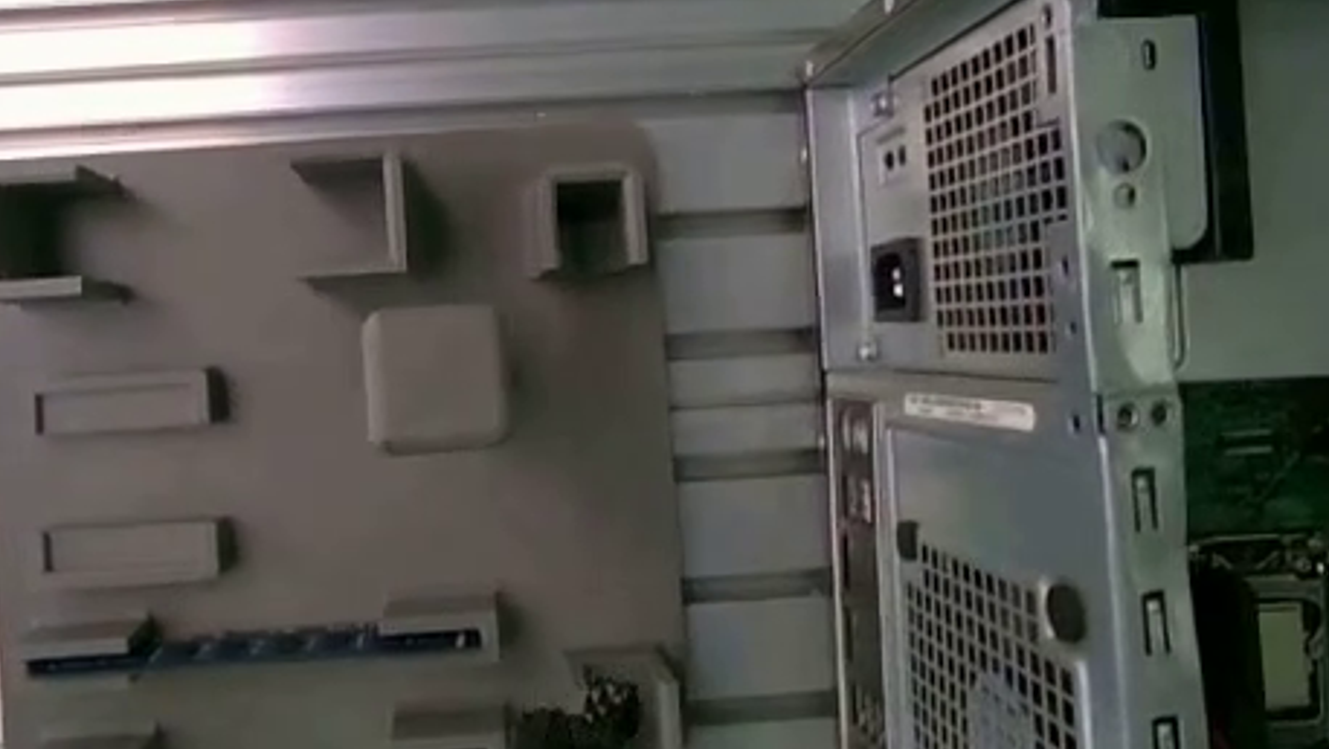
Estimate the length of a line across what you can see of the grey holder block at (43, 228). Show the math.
Real span ~ 3.9 cm
Edges: (41, 163), (46, 299)
Span in the image = sqrt((46 - 41)**2 + (299 - 163)**2) = 136 px
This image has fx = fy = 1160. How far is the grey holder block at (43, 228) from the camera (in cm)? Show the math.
Distance = focal length * real span / span in the image = 1160 * 3.9 / 136 = 33.3 cm
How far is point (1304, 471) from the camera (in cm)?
36.3
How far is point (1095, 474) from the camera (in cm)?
20.8
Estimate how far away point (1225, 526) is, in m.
0.361
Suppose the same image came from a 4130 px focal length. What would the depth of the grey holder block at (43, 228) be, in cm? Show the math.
Distance = focal length * real span / span in the image = 4130 * 3.9 / 136 = 118.4 cm
